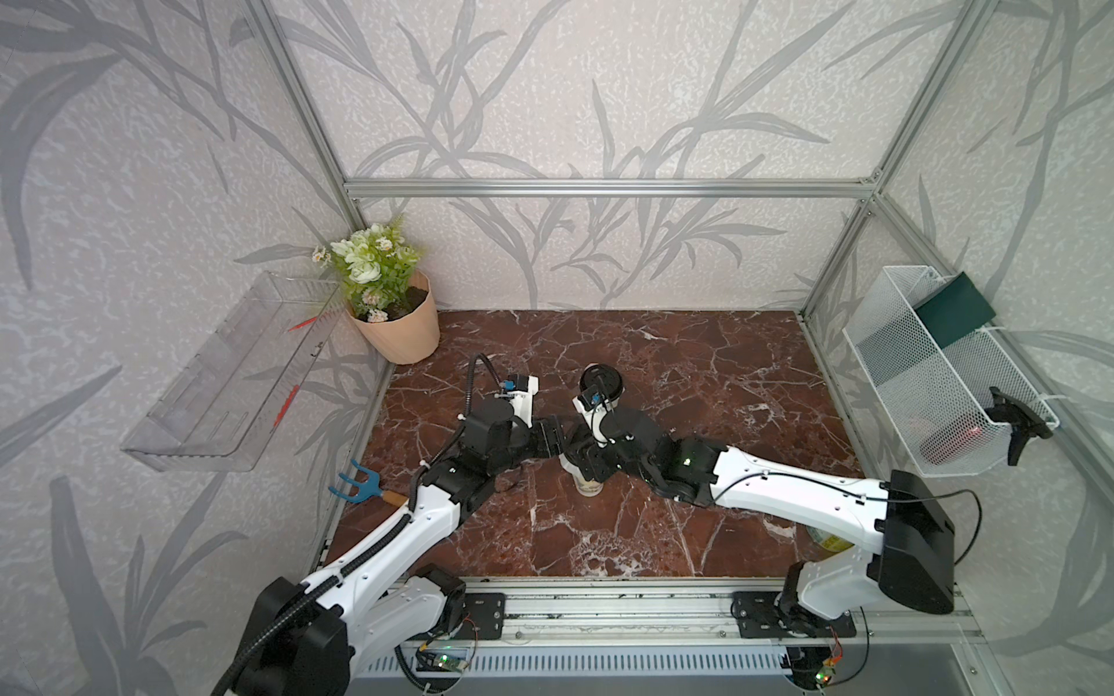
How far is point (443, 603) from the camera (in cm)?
63.2
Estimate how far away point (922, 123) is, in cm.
83.8
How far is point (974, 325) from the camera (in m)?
0.697
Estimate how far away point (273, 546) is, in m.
0.778
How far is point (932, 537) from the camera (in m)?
0.454
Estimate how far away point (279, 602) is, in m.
0.408
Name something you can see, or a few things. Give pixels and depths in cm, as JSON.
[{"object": "blue plastic fork clip", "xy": [369, 489], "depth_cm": 90.2}, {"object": "potted white flower plant", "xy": [391, 300], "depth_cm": 104.2}, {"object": "dark green card", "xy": [955, 310], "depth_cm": 73.9}]
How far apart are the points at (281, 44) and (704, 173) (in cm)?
83.7
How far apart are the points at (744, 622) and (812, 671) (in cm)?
13.5
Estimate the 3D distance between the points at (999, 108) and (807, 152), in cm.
30.1
